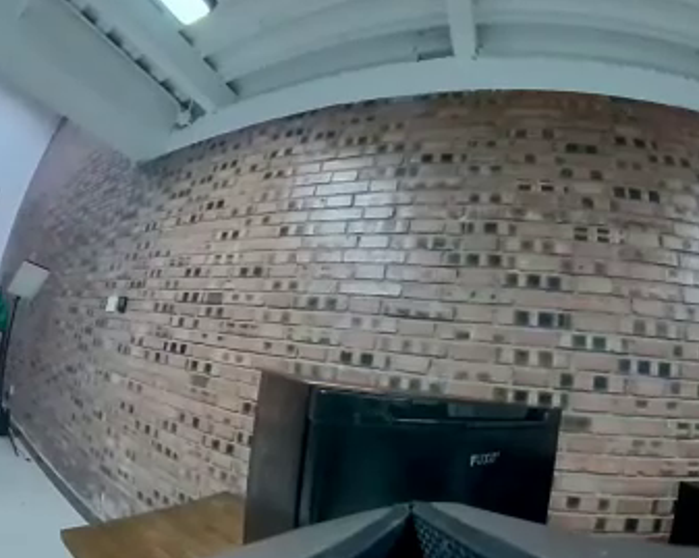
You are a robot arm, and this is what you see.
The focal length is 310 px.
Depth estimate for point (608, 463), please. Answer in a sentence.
Point (608, 463) has a depth from the camera of 610 mm.
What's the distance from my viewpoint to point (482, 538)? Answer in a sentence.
The distance between the lens and point (482, 538) is 61 mm.
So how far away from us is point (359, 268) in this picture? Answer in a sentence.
The distance between the camera and point (359, 268) comes out to 1151 mm.
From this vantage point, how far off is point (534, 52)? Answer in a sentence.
Looking through the camera, point (534, 52) is about 1302 mm away.
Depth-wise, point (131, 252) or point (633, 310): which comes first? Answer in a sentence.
Of point (131, 252) and point (633, 310), the one in front from the camera's view is point (633, 310).
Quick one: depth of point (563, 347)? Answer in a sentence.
Relative to the camera, point (563, 347) sits at a depth of 784 mm.
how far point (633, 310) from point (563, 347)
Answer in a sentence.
Going straight from point (633, 310) to point (563, 347) covers 269 mm.
